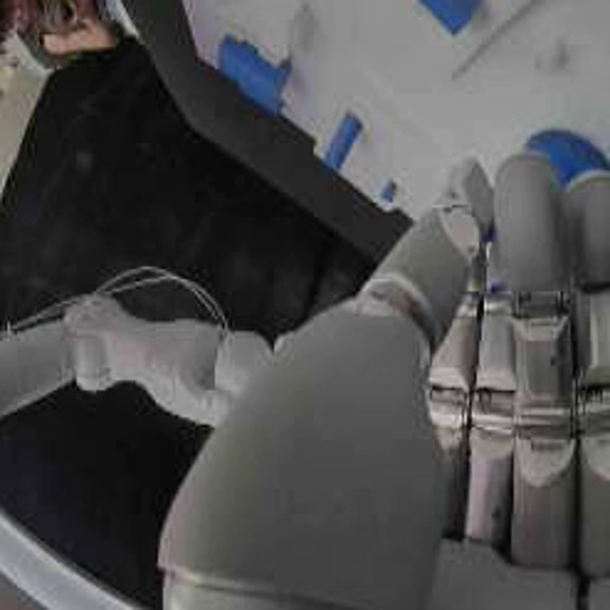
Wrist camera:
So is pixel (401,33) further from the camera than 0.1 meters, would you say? yes
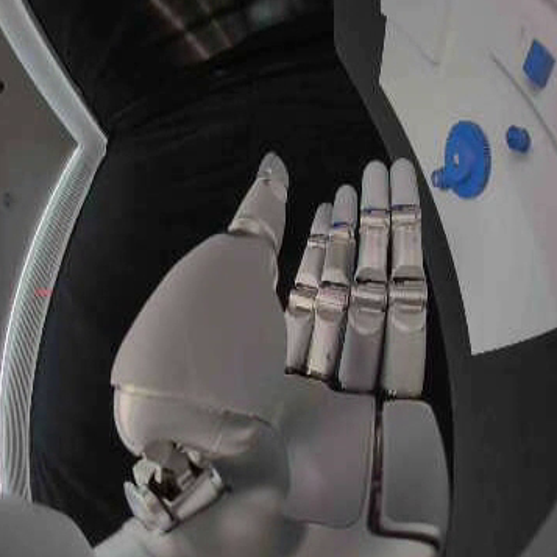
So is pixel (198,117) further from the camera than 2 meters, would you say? no
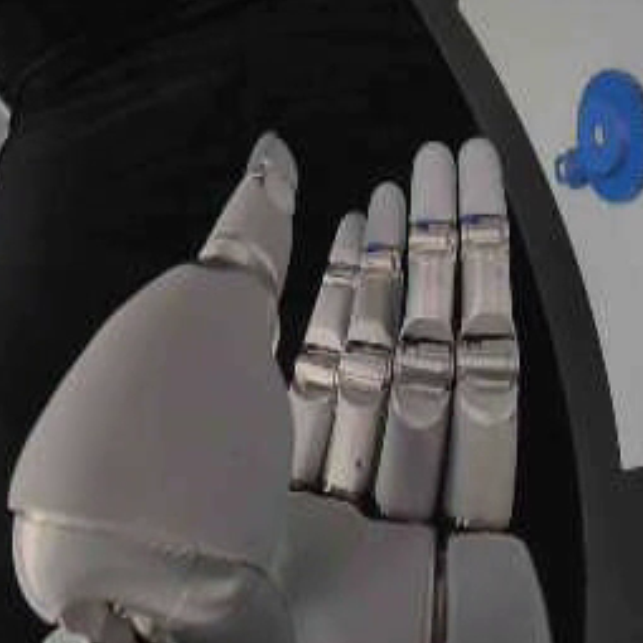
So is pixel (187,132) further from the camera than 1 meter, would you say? no
